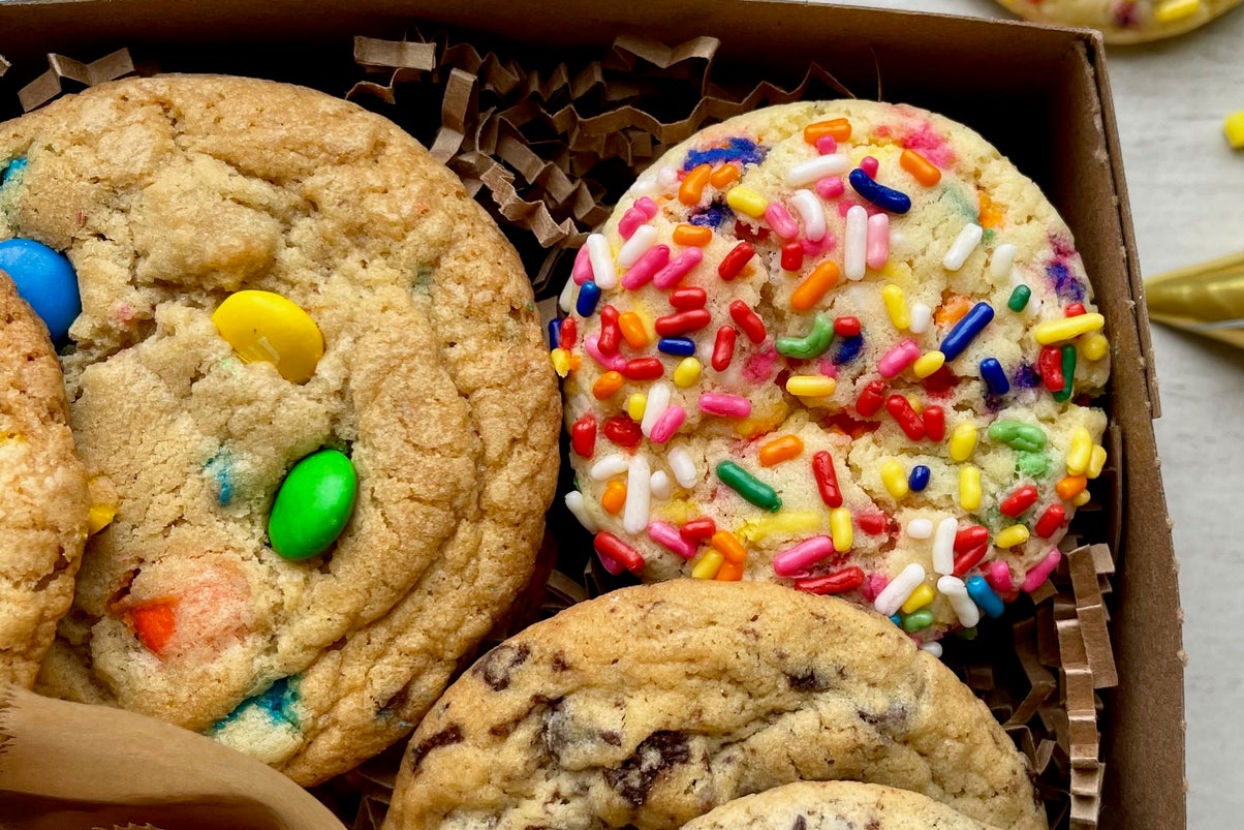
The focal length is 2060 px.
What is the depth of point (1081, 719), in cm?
25.2
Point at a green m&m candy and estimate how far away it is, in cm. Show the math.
Pixel: (312, 504)
Edges: (285, 558), (341, 454)
Apparent size = √((341 - 285)² + (558 - 454)²) = 118 px
True size ≈ 1.4 cm
Depth = focal length × true size / apparent size = 2060 × 1.4 / 118 = 24.4 cm
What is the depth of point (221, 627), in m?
0.24
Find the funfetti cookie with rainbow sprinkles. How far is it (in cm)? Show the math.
Pixel: (834, 365)
Edges: (564, 303), (1102, 428)
Apparent size = √((1102 - 564)² + (428 - 303)²) = 552 px
True size ≈ 6.6 cm
Depth = focal length × true size / apparent size = 2060 × 6.6 / 552 = 24.6 cm
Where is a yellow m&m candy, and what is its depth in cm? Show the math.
Pixel: (271, 333)
Edges: (220, 304), (319, 361)
Apparent size = √((319 - 220)² + (361 - 304)²) = 114 px
True size ≈ 1.3 cm
Depth = focal length × true size / apparent size = 2060 × 1.3 / 114 = 23.5 cm
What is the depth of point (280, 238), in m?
0.24
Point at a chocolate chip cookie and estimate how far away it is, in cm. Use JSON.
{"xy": [653, 761], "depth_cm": 22.9}
